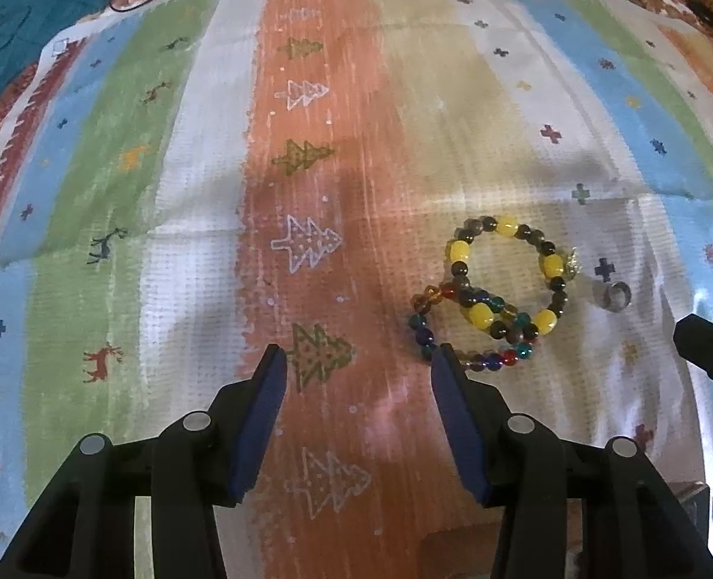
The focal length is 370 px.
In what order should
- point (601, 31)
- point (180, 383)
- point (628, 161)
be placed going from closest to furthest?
point (180, 383)
point (628, 161)
point (601, 31)

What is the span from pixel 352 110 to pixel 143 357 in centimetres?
22.3

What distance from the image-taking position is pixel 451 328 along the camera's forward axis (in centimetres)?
19.6

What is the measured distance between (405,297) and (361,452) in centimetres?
8.7

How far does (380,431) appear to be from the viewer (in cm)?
17.8

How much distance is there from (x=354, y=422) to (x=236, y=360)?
71 millimetres

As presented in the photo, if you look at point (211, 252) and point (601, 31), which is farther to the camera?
point (601, 31)

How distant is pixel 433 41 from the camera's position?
0.933 feet

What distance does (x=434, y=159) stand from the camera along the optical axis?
0.23 metres

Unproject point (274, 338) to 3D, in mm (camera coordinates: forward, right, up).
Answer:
(195, -45, -27)

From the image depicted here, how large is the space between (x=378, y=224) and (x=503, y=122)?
136mm

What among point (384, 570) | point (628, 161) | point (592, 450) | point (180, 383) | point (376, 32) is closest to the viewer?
point (592, 450)

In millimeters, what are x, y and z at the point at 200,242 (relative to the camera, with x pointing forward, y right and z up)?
(214, -97, 29)

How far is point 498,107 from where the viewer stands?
0.819ft

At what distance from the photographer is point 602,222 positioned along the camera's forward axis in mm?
212

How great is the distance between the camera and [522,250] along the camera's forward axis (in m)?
0.21

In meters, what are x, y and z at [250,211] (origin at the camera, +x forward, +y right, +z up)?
(0.222, -0.067, 0.049)

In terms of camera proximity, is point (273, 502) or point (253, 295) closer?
point (273, 502)

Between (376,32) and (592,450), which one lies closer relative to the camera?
(592,450)

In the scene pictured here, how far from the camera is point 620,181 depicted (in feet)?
0.73

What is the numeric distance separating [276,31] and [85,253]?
0.888ft

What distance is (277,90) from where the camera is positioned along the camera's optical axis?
260 millimetres

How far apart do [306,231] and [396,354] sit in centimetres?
9.0
